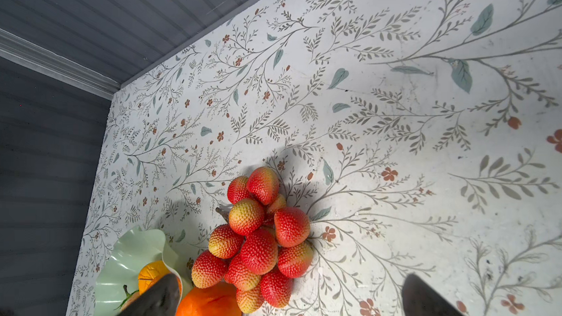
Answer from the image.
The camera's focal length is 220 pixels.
Seen from the camera, does the pale green fruit bowl @ (141, 248) appear closer or farther than the red-green strawberry-like fruit @ (290, 218)?
farther
Which is it in the photo: is the red-green strawberry-like fruit @ (290, 218) to the left or to the right of the pale green fruit bowl @ (141, 248)?
right
Is the red-green strawberry-like fruit @ (290, 218) too wide for gripper fingers that max out at 3 inches?
Nope
